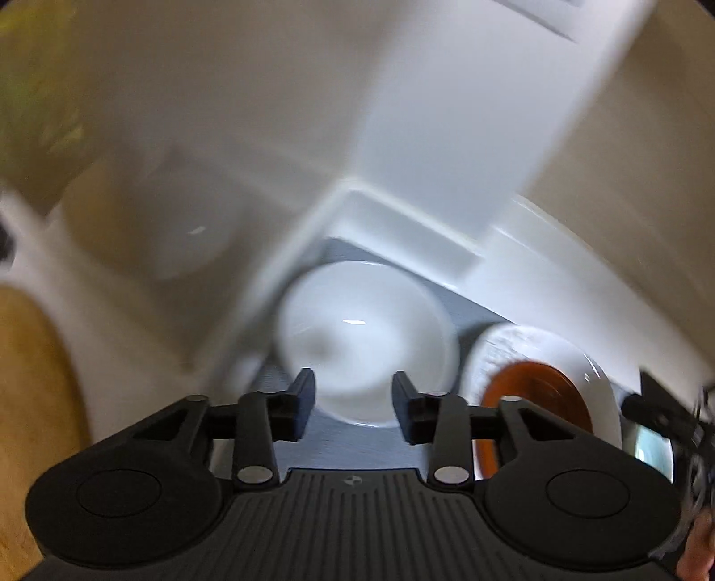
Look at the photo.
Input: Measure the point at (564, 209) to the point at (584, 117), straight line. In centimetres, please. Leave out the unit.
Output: 13.6
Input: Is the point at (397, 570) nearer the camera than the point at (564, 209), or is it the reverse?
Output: point at (397, 570)
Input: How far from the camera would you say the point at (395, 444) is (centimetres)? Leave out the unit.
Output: 24.1
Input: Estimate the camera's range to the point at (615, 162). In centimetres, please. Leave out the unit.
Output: 29.4
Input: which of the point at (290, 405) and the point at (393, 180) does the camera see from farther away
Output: point at (393, 180)
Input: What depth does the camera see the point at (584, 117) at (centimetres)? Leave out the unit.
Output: 27.8
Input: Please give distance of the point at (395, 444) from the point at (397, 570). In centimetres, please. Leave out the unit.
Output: 21.8
